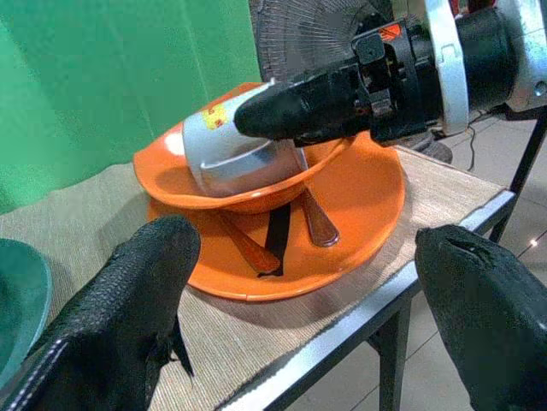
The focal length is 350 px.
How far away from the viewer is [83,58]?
34.0cm

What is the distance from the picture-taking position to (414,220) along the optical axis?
0.251 m

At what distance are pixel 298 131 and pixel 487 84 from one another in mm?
87

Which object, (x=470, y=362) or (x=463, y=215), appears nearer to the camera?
(x=470, y=362)

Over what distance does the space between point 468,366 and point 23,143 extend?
0.409 metres

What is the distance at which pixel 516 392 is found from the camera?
0.203 ft

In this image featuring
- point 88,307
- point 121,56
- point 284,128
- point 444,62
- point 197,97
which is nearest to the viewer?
point 88,307

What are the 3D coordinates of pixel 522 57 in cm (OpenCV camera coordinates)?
(9.8, -5.8, 13.8)

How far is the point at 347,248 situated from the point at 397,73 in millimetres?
117

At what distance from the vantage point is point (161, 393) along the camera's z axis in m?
0.189

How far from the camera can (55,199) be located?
0.366m

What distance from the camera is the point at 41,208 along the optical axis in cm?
35.7

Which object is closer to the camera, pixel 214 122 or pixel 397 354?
pixel 214 122

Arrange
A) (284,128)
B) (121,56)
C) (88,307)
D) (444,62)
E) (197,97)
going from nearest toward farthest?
(88,307) → (444,62) → (284,128) → (121,56) → (197,97)

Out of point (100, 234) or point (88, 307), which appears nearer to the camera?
point (88, 307)

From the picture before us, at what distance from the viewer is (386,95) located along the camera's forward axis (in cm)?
15.4

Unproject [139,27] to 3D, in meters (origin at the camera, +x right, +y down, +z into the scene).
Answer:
(-0.139, -0.179, 0.353)

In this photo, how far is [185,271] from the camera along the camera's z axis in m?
0.094

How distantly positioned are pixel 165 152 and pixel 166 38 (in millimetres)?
155

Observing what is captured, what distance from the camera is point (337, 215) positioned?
25.7 cm

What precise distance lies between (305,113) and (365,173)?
12.3 cm

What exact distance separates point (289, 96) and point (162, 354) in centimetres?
13.7

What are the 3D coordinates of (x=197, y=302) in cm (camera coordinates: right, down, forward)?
(-5.2, 6.4, 22.8)
